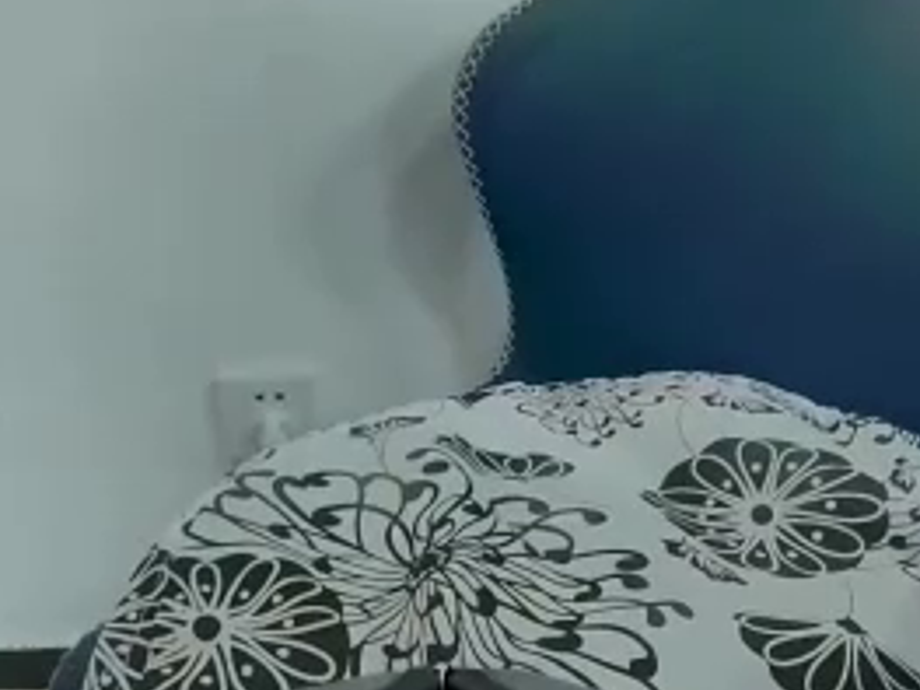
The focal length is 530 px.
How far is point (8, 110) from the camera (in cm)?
28.8
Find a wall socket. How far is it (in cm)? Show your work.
Position in the image: (260, 404)
Edges: (215, 416), (313, 416)
Size in pixels = 313 - 215 = 98 px
True size: about 8.3 cm
Depth = focal length * true size / size in pixels = 530 * 8.3 / 98 = 44.9 cm
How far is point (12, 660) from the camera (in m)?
0.456
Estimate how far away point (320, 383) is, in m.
0.435
